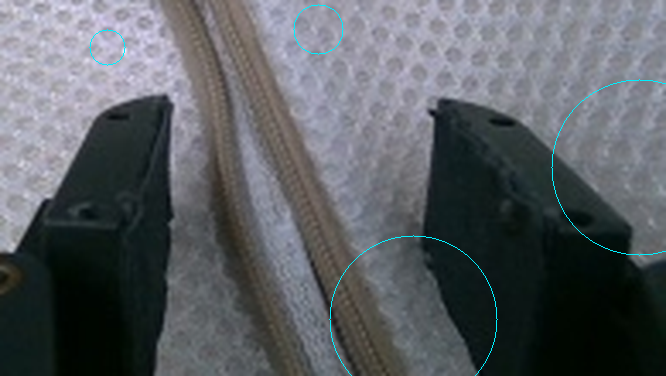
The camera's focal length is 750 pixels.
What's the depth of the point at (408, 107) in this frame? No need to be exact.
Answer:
10 cm
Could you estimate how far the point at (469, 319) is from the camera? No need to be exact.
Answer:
8 cm
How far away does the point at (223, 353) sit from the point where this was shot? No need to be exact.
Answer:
9 cm
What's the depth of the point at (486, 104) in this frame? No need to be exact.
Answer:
10 cm
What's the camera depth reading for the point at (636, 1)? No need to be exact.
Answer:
10 cm
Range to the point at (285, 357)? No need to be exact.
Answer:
9 cm
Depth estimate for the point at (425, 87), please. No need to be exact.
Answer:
10 cm
